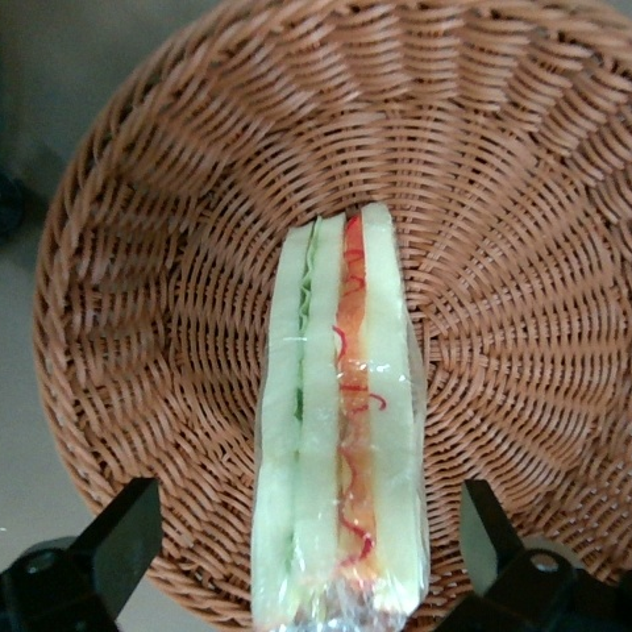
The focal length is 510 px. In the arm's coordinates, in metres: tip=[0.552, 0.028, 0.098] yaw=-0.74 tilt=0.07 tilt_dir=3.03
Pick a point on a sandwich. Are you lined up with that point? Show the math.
Sandwich: at (342, 435)
Where the gripper would land: (314, 486)
Offset right in the picture ≈ 0.010 m
Offset up in the picture ≈ 0.017 m
Picture right, in the arm's axes = (cos(yaw), sin(yaw)) = (cos(-0.74), sin(-0.74)) = (0.738, -0.674)
Picture up, in the arm's axes = (-sin(yaw), cos(yaw)) = (0.674, 0.738)
Move = offset right × picture right + offset up × picture up = 0.010 × (0.738, -0.674) + 0.017 × (0.674, 0.738) = (0.019, 0.006) m
Goal = tip + move = (0.552, 0.028) + (0.019, 0.006) = (0.571, 0.034) m
Distance to move = √(0.019² + 0.006²) = 0.01992 m
Lined up (within 0.02 m)? 0.01992 < 0.02, so yes
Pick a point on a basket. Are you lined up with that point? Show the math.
Basket: at (560, 262)
Where the gripper would land: (314, 486)
Offset right in the picture ≈ 0.101 m
Offset up in the picture ≈ 0.063 m
Picture right, in the arm's axes = (cos(yaw), sin(yaw)) = (cos(-0.74), sin(-0.74)) = (0.738, -0.674)
Picture up, in the arm's axes = (-sin(yaw), cos(yaw)) = (0.674, 0.738)
Move = offset right × picture right + offset up × picture up = 0.101 × (0.738, -0.674) + 0.063 × (0.674, 0.738) = (0.117, -0.022) m
Goal = tip + move = (0.552, 0.028) + (0.117, -0.022) = (0.669, 0.006) m
Distance to move = √(0.117² + (-0.022)²) = 0.119 m
Lined up (within 0.02 m)? 0.119 ≥ 0.02, so no
